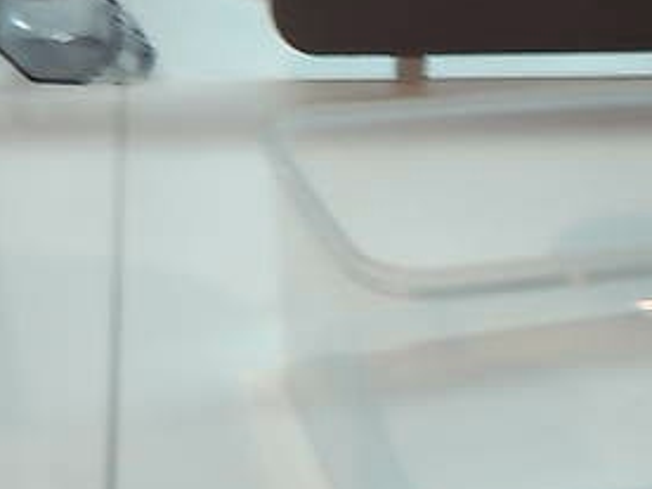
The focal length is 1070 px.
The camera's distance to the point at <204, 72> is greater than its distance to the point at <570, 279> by 45.3 centimeters.
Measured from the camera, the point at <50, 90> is 69.8 centimeters away.
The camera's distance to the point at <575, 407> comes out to 40.9 centimeters.
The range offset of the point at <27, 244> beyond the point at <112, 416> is 11.5 centimeters.
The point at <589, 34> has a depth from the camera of 74.5 centimeters.
